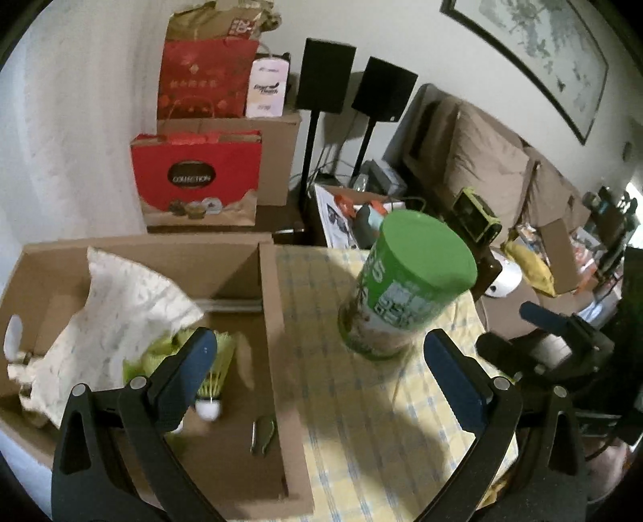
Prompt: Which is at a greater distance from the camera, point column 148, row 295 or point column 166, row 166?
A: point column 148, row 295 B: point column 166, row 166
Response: B

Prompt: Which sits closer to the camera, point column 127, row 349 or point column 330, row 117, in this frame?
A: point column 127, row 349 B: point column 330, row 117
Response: A

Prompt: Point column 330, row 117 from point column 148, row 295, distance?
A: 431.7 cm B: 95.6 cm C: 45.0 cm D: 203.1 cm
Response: B

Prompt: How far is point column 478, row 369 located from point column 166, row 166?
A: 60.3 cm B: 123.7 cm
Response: A

